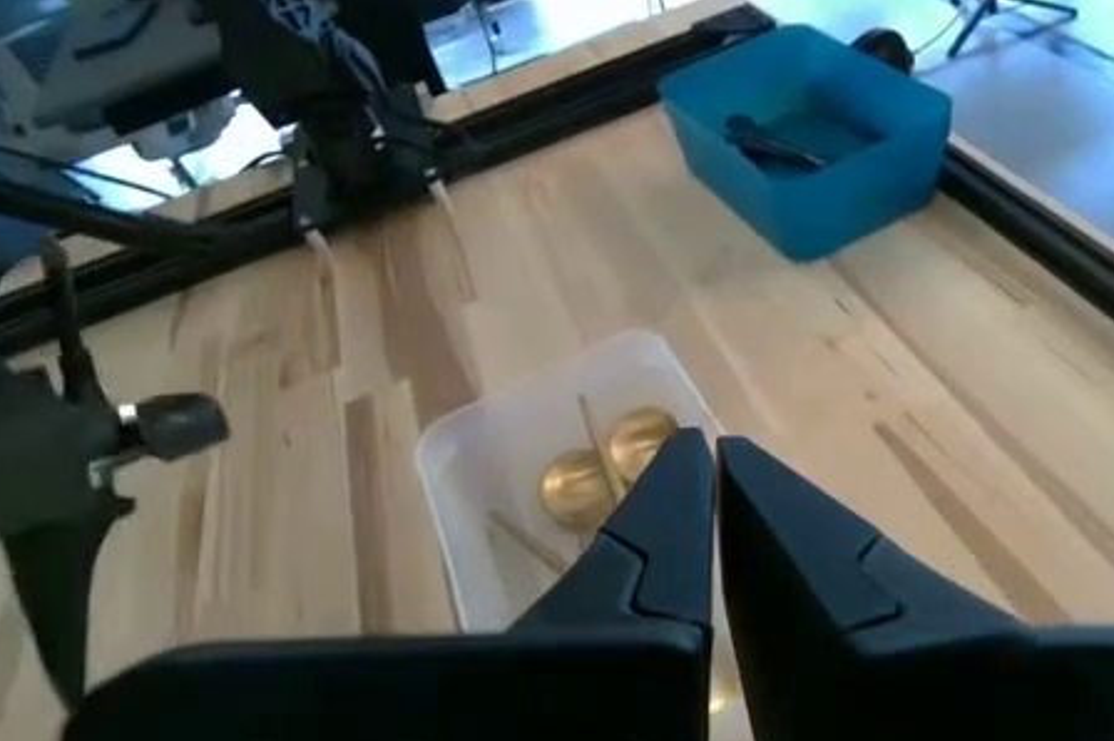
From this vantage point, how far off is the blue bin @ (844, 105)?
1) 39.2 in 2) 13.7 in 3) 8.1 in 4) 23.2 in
4

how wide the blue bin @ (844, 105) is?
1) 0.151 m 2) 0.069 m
1

